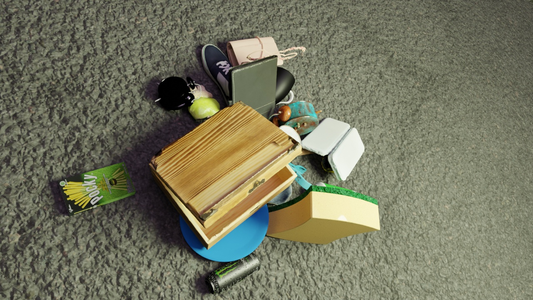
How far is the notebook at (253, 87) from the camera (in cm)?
107.5
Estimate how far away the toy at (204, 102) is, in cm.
107.9
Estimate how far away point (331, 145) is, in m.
1.140
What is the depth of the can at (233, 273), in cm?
93.0
